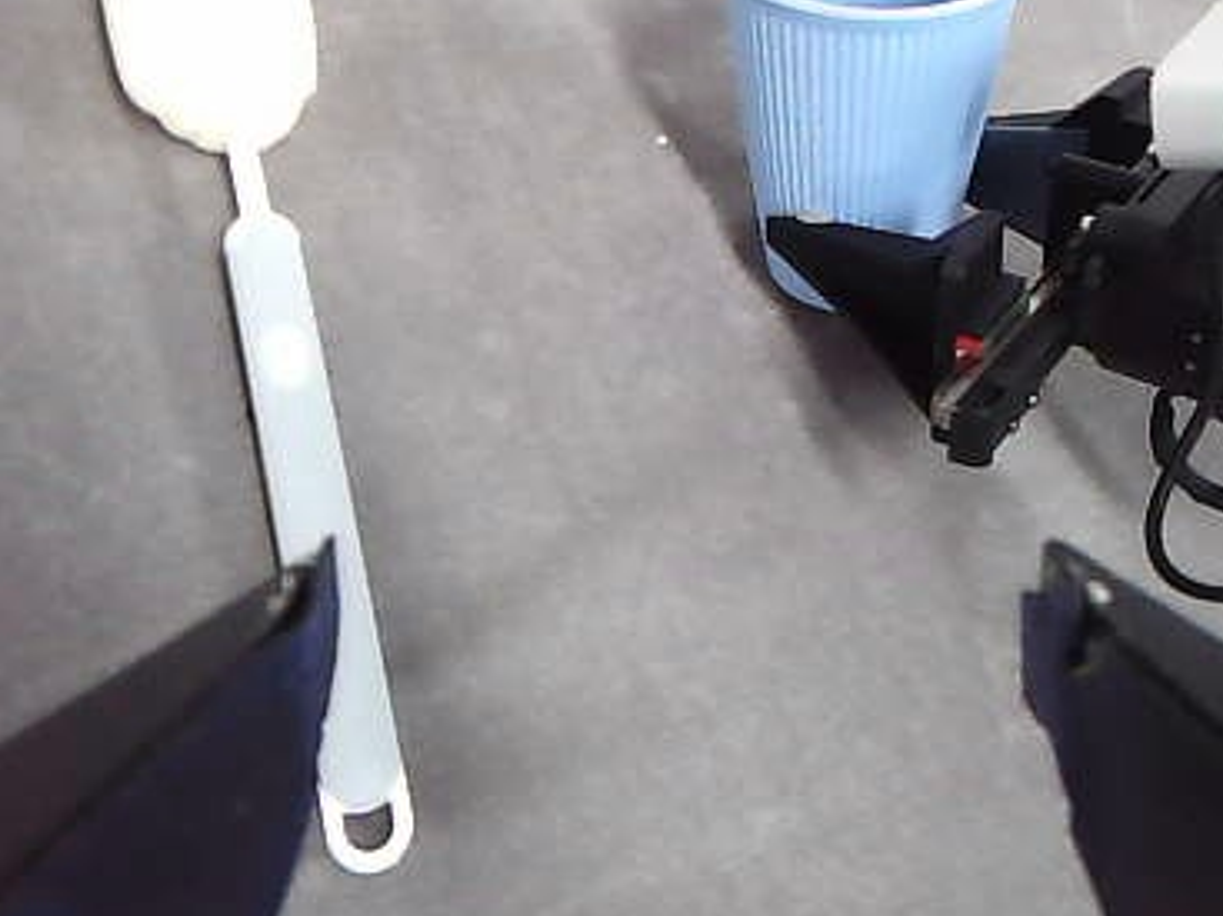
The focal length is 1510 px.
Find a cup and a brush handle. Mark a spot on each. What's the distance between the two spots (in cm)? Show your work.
Cup: pixel (838, 124), depth ~ 40.9 cm
Brush handle: pixel (268, 271), depth ~ 39.0 cm
Gap across the image ~ 15.4 cm
Depth gap = 40.9 - 39.0 = 1.9 cm
Straight-line distance = sqrt(gap across the image**2 + depth gap**2) = sqrt(15.4**2 + 1.9**2) = 15.5 cm
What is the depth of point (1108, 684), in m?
0.11
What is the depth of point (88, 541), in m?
0.35
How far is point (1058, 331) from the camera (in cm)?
37.1
